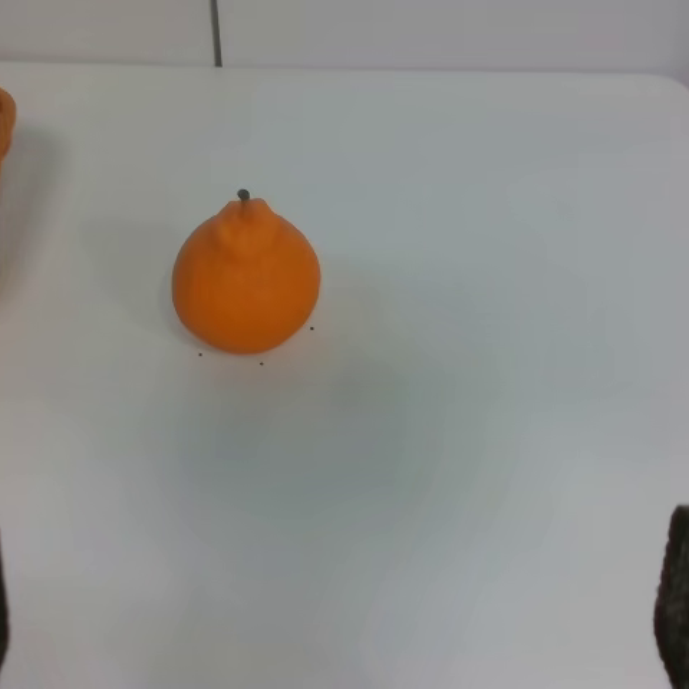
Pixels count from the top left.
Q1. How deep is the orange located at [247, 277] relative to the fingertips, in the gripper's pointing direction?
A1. 13.0 in more.

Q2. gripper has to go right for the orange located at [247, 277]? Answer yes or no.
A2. No

